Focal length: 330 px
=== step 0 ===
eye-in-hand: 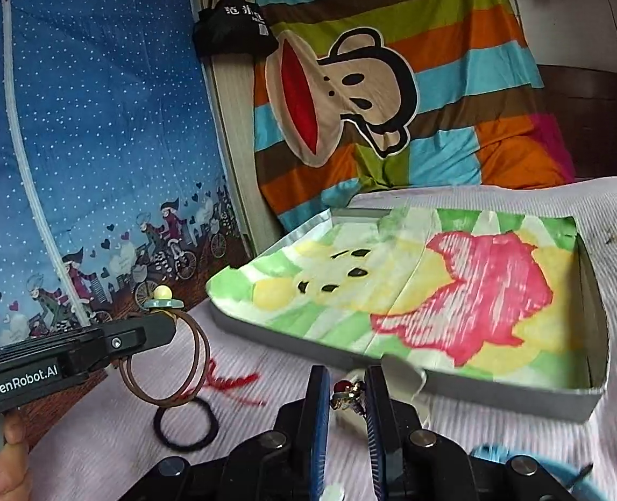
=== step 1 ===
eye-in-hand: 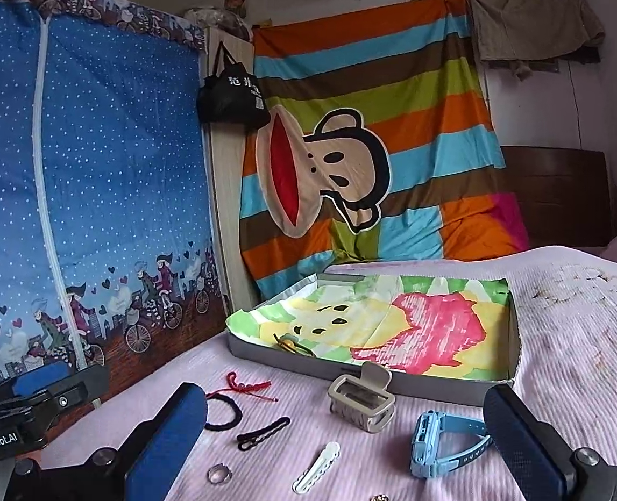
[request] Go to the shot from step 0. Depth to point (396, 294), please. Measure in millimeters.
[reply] The picture puts point (396, 294) at a depth of 314 mm.
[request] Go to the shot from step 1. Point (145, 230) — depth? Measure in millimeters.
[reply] Point (145, 230) lies at roughly 999 mm from the camera.
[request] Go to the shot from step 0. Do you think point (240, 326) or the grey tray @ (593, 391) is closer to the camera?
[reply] Measured from the camera, the closer of point (240, 326) and the grey tray @ (593, 391) is the grey tray @ (593, 391).
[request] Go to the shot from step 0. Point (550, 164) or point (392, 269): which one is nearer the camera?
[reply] Checking point (550, 164) against point (392, 269), the one with less depth is point (392, 269).
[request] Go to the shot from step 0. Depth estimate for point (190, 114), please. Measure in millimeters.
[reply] The camera sees point (190, 114) at a depth of 1048 mm.
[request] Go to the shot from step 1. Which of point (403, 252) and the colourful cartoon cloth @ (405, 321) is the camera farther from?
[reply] Measured from the camera, the farther of point (403, 252) and the colourful cartoon cloth @ (405, 321) is point (403, 252).
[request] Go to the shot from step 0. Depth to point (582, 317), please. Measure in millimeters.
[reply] From where the picture was taken, point (582, 317) is about 210 mm away.
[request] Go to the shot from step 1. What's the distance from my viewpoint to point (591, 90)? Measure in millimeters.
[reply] Seen from the camera, point (591, 90) lies at a depth of 1161 mm.
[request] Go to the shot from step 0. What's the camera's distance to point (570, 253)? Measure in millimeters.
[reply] The distance between the lens and point (570, 253) is 271 mm.
